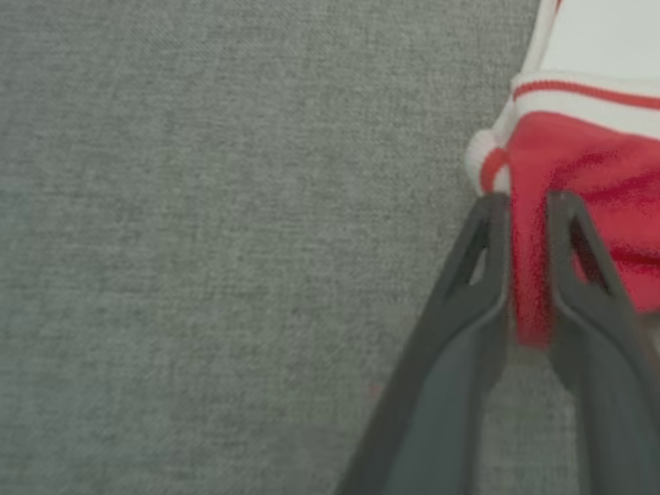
Depth of the spot at pixel (118, 463) from the viewer, in cm? Leave out the unit.
12.1

Less than 8.4 cm between the lens and the spot at pixel (239, 381)? Reply YES or NO.
NO

How far apart are the spot at pixel (118, 463) and the spot at pixel (260, 261) in real space, point to point, in cm? Leave out the unit.
4.2

Tell me the distance between the spot at pixel (239, 381) and the spot at pixel (223, 467). I need it in cm. Leave out the unit.
1.4

For the spot at pixel (556, 153) and the spot at pixel (125, 317), whose distance to the camera is larger?
spot at pixel (125, 317)

Tell me the distance from the viewpoint to the spot at pixel (223, 467). I need it in cm. Leave out the unit.
11.8

Depth reading at the spot at pixel (328, 464), in cm? Leave out the unit.
11.4

